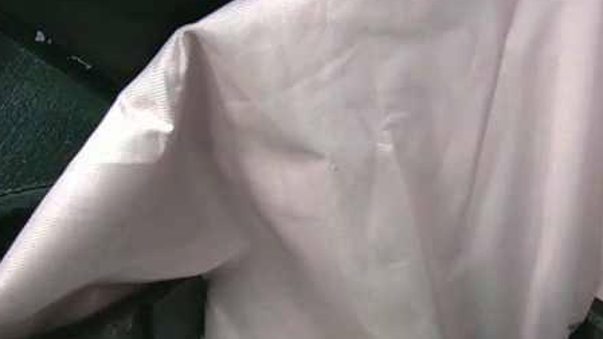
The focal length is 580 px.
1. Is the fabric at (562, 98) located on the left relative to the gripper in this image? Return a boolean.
False
